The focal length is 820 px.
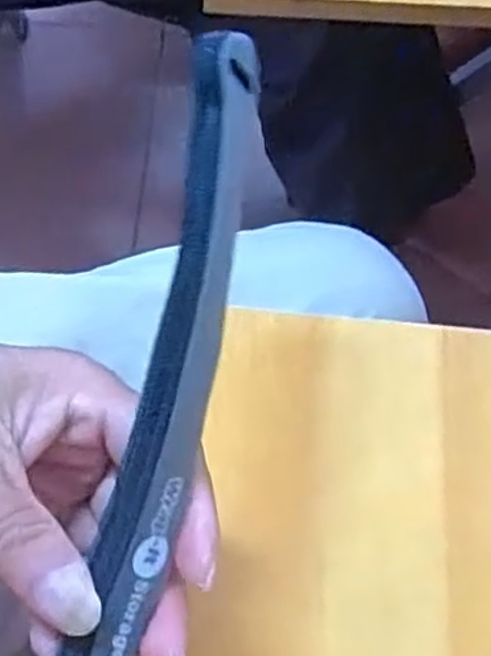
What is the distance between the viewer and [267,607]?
0.31m

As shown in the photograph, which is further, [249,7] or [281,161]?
[281,161]

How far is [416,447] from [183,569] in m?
0.14

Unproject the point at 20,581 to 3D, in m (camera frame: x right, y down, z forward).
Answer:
(-0.064, 0.072, 0.228)

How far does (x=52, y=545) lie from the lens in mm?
233

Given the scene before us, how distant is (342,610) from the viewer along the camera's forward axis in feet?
1.02

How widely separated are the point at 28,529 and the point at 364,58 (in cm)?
57.8

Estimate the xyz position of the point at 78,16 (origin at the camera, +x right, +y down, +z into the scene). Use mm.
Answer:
(-207, -385, 996)

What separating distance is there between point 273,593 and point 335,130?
54.3 centimetres

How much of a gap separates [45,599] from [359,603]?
0.444 feet

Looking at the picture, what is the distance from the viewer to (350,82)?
28.50 inches

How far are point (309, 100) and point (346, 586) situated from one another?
50.7cm

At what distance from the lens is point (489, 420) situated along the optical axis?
34.9cm

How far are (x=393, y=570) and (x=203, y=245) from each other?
15.8 cm

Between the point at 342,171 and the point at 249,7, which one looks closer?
the point at 249,7

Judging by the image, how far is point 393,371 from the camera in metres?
0.35

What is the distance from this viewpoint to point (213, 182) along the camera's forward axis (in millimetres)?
242

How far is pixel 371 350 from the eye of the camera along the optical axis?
0.35 metres

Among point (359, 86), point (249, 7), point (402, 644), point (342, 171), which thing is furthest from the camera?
point (342, 171)

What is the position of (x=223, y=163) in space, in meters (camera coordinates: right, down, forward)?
(-0.007, -0.049, 0.243)

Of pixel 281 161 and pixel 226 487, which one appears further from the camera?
pixel 281 161

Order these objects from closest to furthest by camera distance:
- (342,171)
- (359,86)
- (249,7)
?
(249,7) → (359,86) → (342,171)

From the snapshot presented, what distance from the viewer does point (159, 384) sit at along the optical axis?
23.9 cm
